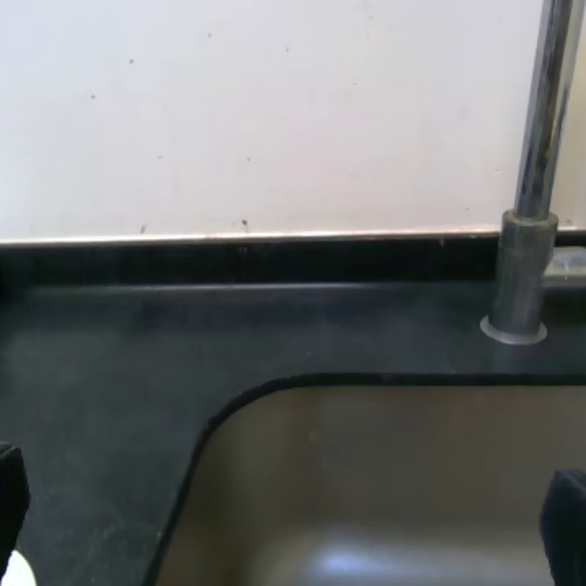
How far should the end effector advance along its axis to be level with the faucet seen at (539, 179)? 28.6 cm.
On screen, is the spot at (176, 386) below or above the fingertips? Above.
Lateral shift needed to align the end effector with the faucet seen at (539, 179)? Right: 16.7 cm.
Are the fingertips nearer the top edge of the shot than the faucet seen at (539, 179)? No.
